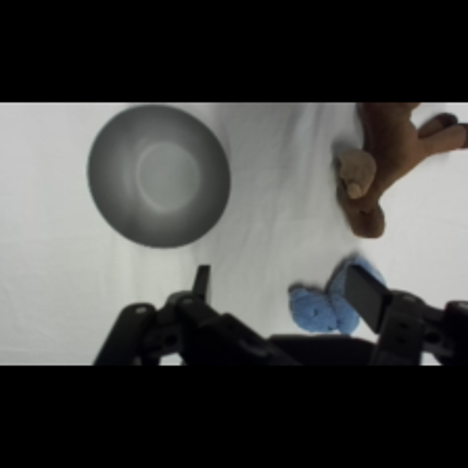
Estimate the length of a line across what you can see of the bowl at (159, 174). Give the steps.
Physical size ≈ 17.3 cm
Edges: (88, 176), (228, 176)
Size in pixels = 228 - 88 = 140 px
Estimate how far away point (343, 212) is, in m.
0.385
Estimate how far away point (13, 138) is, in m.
0.350
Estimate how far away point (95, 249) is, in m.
0.398
